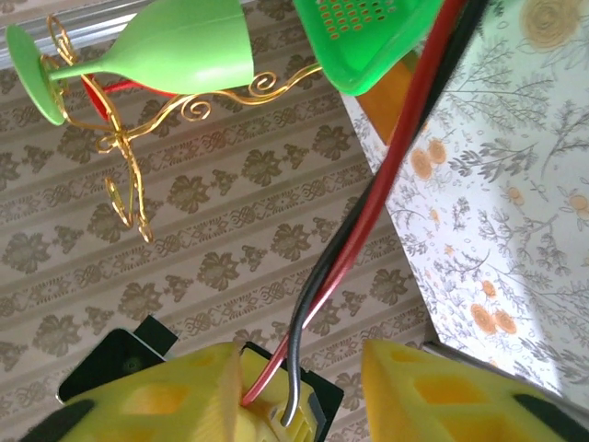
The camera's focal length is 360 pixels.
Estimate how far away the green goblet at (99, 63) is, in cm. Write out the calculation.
Actual size ≈ 16.8 cm
Endpoints: (19, 77), (248, 38)
Apparent size = √((248 − 19)² + (77 − 38)²) = 232 px
Depth = focal length × actual size ÷ apparent size = 360 × 16.8 ÷ 232 = 26.1 cm
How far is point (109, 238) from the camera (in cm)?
59.2
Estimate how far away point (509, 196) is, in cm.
32.0
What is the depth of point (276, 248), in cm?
63.1
